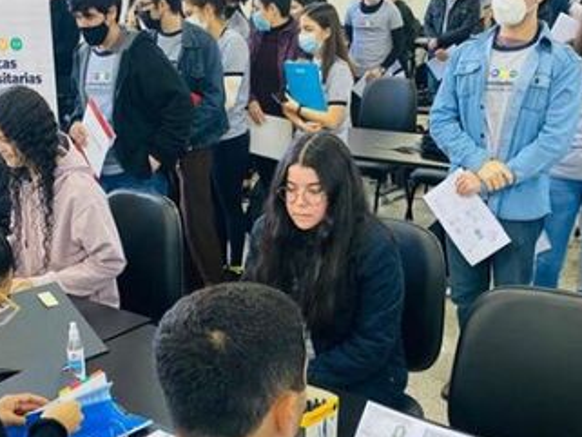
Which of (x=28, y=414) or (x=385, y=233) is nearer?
(x=28, y=414)

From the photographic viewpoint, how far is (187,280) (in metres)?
3.78

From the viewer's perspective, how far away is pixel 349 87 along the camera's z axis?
3.96m

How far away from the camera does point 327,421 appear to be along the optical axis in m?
1.36

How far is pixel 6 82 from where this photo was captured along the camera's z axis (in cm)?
353

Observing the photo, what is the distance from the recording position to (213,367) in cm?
88

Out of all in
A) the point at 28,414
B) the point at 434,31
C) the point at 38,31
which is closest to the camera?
the point at 28,414

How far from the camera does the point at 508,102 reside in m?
2.53

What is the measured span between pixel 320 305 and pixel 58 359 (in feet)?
2.10

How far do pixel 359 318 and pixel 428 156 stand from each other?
81.8 inches

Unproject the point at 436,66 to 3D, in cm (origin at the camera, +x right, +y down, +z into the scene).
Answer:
(113, -118, 630)

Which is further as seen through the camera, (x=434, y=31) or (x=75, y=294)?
(x=434, y=31)

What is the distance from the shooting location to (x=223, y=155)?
12.9ft

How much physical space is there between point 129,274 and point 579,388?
143 centimetres

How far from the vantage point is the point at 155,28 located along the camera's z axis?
11.8 feet

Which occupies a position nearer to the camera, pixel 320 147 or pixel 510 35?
pixel 320 147

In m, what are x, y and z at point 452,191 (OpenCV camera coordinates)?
(0.53, -0.09, 2.63)

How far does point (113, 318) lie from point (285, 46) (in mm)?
2428

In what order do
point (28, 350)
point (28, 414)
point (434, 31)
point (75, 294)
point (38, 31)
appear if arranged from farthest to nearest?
1. point (434, 31)
2. point (38, 31)
3. point (75, 294)
4. point (28, 350)
5. point (28, 414)

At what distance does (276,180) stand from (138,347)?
0.54m

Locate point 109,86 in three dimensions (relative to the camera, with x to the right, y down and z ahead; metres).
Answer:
(-0.74, -0.53, 3.17)

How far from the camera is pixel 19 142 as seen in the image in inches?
90.8

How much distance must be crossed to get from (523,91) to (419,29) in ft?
21.5
